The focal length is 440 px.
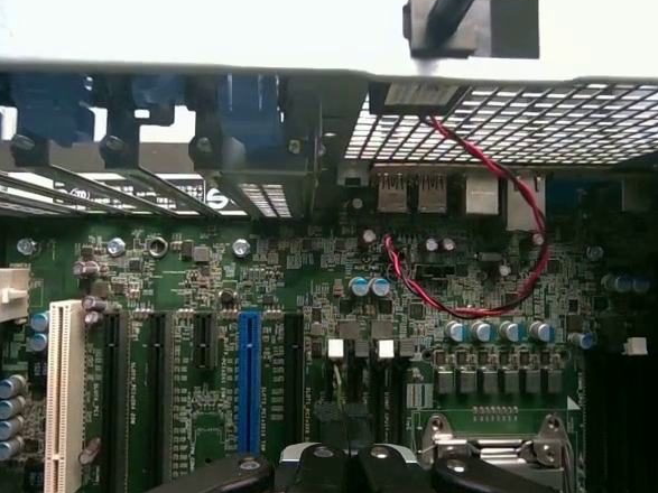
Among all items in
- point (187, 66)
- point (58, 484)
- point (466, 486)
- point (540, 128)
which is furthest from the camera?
point (58, 484)

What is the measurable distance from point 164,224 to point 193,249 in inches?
0.72

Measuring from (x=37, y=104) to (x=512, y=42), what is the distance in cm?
8.8

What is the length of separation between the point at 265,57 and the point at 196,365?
165 mm

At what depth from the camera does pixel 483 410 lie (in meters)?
0.212

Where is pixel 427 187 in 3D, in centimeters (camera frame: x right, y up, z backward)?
(4.4, 2.7, -20.0)

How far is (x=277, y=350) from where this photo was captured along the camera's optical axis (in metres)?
0.209

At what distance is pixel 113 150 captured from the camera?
0.329 ft

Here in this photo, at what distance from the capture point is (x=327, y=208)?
0.213 meters

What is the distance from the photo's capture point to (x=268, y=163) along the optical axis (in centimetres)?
10.2

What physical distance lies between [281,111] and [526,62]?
2.09 inches

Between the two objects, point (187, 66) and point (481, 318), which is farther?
point (481, 318)

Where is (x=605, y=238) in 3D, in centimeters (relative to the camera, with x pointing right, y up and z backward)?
(13.8, 0.4, -22.0)

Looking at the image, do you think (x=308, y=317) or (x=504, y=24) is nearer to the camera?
(x=504, y=24)

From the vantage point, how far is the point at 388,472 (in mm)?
88

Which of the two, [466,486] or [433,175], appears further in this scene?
[433,175]

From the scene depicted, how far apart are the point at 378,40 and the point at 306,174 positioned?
0.045 meters

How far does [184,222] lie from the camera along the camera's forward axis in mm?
210

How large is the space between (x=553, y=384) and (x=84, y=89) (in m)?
0.219

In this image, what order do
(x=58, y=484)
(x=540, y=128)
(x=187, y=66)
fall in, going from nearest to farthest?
(x=187, y=66) → (x=540, y=128) → (x=58, y=484)

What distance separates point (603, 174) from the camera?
19.4cm

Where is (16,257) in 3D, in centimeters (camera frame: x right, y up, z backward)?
(-14.9, -0.5, -20.5)

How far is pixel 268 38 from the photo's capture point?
61 millimetres
